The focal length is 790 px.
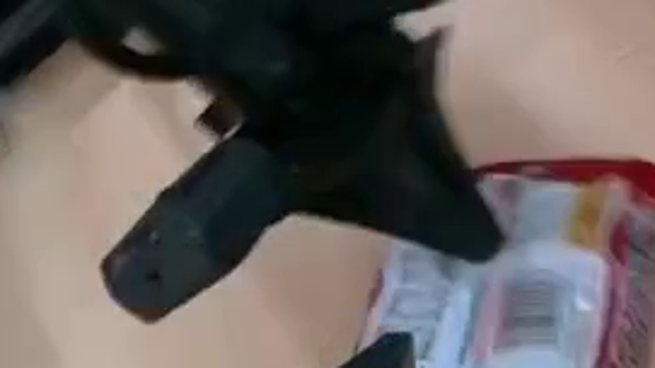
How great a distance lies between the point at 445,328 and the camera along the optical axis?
0.274 metres

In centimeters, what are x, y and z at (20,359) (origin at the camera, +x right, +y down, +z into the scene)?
(-14.3, 8.4, 40.5)

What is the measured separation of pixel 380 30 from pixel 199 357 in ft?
0.585

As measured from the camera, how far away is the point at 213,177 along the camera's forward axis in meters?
0.220

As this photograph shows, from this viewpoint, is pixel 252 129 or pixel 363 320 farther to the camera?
pixel 363 320

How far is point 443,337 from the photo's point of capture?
10.76 inches

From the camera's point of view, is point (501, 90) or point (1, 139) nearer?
point (501, 90)

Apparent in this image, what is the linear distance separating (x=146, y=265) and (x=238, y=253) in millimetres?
28

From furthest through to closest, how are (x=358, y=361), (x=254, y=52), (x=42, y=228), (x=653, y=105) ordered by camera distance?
(x=42, y=228) > (x=653, y=105) > (x=254, y=52) > (x=358, y=361)

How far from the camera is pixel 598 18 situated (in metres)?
0.346

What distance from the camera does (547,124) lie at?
13.08 inches

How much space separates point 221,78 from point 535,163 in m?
0.139

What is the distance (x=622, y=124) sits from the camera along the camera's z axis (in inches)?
12.41

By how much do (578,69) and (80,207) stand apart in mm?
261

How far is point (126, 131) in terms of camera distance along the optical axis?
17.61 inches

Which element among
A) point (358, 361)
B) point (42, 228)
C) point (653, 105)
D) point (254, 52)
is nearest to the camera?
point (358, 361)

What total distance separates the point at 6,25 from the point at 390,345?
1.529 ft

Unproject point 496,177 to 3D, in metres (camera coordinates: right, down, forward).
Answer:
(0.069, -0.003, 0.315)

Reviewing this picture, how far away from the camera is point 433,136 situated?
27.2cm

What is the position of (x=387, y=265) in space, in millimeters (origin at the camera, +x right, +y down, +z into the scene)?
(26, 33, 325)

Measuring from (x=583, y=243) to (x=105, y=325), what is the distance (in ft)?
0.764

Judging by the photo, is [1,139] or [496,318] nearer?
[496,318]

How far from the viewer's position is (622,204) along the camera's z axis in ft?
0.912
